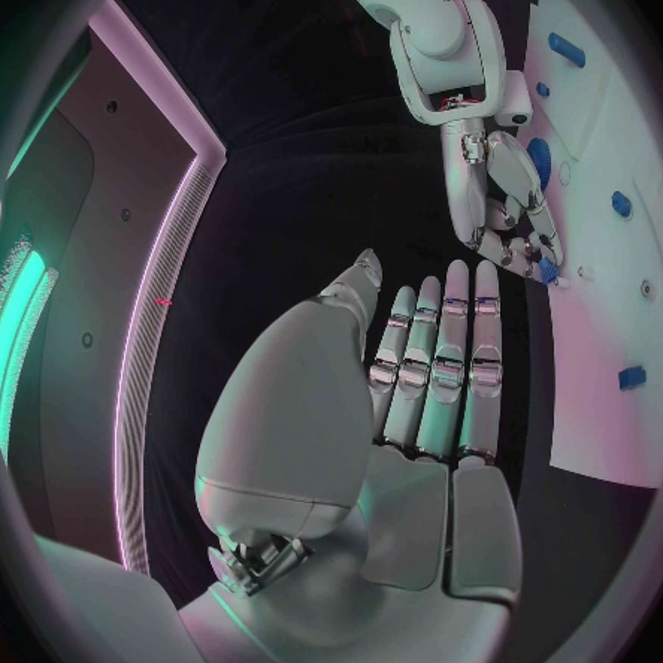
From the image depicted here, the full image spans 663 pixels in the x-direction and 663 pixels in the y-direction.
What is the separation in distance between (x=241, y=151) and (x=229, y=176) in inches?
7.31

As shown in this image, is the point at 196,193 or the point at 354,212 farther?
the point at 196,193

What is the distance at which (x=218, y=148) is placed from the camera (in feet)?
3.714

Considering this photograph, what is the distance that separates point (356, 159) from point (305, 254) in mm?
367

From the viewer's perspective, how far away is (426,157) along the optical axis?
0.555 meters

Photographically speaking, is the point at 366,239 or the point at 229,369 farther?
the point at 229,369

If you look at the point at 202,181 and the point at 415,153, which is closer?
the point at 415,153

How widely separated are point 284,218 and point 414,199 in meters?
0.494

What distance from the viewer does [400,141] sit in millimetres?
604

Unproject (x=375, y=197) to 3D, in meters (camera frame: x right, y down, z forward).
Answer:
(0.143, -0.354, 0.604)

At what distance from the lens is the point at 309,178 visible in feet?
2.442

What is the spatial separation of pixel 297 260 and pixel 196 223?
99.8 centimetres

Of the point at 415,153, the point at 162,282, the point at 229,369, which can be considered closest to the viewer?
the point at 415,153

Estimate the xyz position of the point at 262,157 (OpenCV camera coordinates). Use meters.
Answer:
(-0.398, -0.776, 0.942)

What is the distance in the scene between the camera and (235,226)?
899mm

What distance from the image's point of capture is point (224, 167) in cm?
114.0

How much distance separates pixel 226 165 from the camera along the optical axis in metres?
1.139

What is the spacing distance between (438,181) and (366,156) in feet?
0.938

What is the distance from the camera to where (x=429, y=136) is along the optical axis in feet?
1.840

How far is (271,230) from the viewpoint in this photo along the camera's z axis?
77.5 centimetres

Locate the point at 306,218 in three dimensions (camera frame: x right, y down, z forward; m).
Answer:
(-0.093, -0.334, 0.705)

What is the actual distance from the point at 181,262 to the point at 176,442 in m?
0.885

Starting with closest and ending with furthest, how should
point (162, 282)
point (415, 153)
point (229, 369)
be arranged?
1. point (415, 153)
2. point (229, 369)
3. point (162, 282)
